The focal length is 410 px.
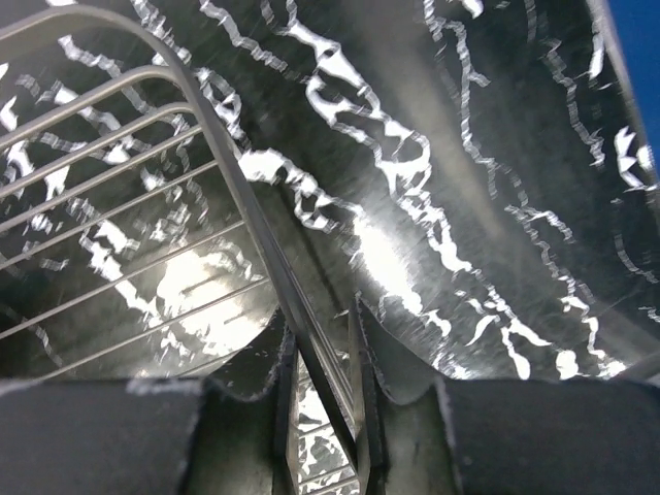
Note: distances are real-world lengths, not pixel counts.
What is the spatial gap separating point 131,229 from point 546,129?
224 mm

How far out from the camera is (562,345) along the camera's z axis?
0.249 metres

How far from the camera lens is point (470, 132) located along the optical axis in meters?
0.207

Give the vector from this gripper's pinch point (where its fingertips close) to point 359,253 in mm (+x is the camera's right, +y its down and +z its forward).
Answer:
(16, -19, 74)

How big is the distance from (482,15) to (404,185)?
0.088 metres

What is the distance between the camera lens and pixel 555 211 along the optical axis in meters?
0.223

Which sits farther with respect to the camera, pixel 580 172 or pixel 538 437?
pixel 580 172

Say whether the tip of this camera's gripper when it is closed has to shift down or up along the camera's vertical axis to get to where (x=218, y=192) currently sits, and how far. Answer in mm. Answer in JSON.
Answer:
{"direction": "up", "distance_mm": 50}

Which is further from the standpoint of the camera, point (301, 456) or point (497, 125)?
point (497, 125)

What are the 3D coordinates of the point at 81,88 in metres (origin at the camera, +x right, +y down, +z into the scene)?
(-0.121, -0.079, 0.191)

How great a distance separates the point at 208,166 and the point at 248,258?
0.053 metres

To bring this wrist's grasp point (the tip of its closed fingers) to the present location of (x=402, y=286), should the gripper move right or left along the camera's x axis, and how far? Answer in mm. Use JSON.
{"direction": "right", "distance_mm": 41}

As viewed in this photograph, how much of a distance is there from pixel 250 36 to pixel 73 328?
7.30 inches

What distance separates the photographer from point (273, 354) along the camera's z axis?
0.297 ft

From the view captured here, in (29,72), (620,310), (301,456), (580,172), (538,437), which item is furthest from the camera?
(620,310)

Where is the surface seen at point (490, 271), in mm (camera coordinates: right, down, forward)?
(90, 11, 231)

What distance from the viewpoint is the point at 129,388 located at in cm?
3.3

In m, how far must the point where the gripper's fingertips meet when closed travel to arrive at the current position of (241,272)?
0.089

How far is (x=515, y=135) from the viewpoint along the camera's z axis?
0.686 ft

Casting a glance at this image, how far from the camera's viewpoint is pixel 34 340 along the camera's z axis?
229 millimetres

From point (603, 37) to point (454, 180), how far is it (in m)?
0.099

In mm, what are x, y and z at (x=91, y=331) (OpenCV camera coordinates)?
(-139, 46, 229)

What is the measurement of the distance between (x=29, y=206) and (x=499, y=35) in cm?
25.2

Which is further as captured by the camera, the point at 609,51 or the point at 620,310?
the point at 620,310

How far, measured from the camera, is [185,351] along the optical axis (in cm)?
23.6

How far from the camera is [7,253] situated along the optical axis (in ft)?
0.699

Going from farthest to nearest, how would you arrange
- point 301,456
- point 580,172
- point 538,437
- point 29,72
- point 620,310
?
1. point 620,310
2. point 580,172
3. point 29,72
4. point 301,456
5. point 538,437
